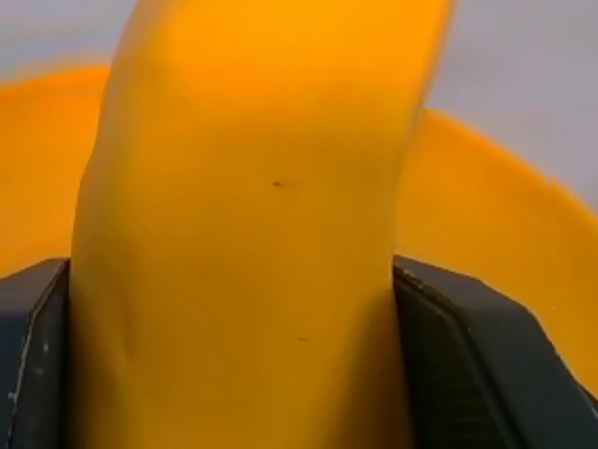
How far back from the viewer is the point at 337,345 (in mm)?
85

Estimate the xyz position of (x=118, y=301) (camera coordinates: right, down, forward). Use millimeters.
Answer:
(-19, 8, 83)

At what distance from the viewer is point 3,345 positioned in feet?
0.23

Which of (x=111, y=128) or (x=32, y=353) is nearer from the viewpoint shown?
(x=32, y=353)

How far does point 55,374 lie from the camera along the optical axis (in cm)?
7.9

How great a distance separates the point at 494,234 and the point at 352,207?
0.14 m

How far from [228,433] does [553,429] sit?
0.092 feet

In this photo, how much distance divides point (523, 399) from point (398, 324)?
23 mm

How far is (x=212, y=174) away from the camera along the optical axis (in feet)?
0.29

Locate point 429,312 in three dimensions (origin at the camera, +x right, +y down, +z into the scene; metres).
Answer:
(0.012, 0.009, 0.083)

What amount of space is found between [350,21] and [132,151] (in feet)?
0.10

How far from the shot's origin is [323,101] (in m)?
0.10

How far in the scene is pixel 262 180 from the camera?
0.09 meters

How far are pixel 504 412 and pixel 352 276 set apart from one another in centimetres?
2.3

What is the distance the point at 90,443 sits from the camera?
0.08m

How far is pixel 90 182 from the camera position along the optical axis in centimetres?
9.2

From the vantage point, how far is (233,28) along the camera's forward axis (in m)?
0.10

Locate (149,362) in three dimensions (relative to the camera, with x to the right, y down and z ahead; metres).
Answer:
(-0.015, 0.014, 0.080)

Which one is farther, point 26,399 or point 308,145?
point 308,145
